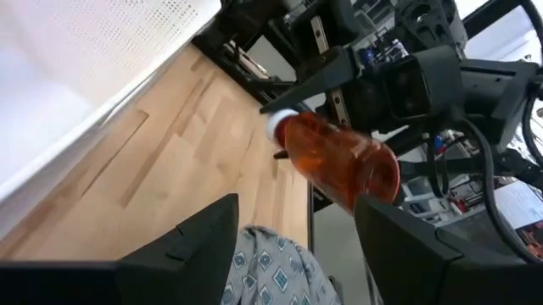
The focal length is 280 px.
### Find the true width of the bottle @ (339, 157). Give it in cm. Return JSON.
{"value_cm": 3.4}

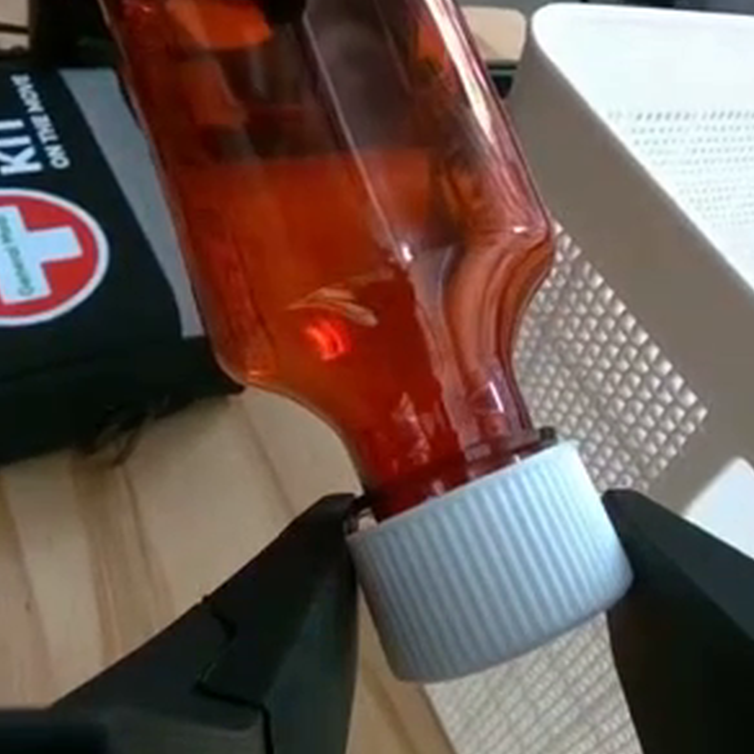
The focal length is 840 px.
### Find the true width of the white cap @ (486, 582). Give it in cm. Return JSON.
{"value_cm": 1.8}

